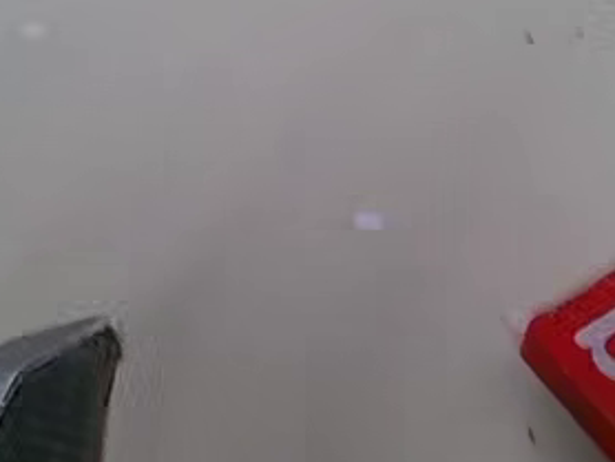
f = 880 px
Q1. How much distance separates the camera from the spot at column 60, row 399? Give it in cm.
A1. 8.2 centimetres

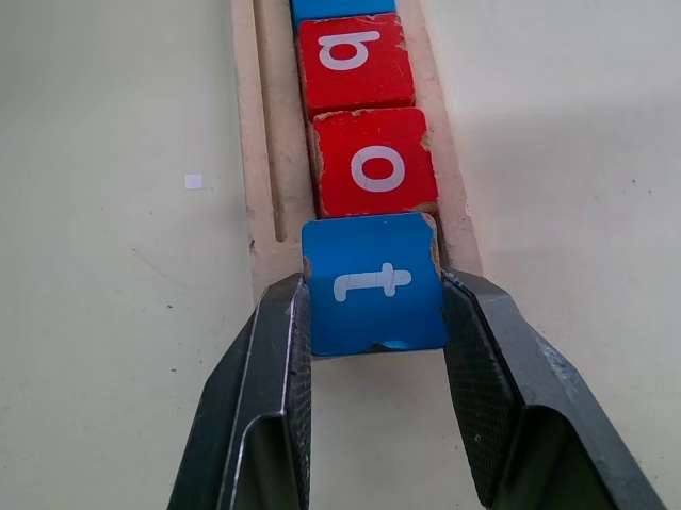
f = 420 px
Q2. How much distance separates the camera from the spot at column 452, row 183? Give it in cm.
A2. 11.7 centimetres

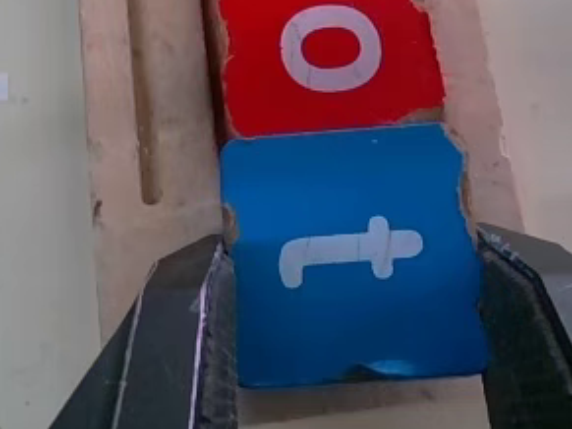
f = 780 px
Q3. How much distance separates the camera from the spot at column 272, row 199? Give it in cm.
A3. 9.8 centimetres

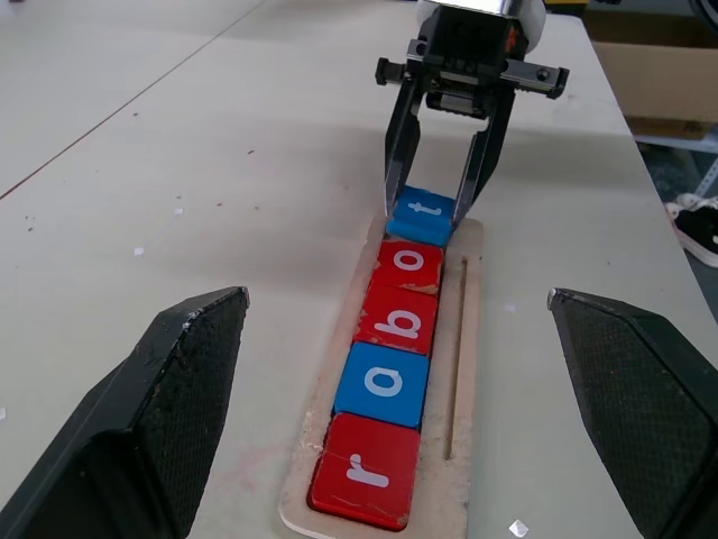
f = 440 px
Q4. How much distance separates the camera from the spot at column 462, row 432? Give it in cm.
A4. 15.8 centimetres

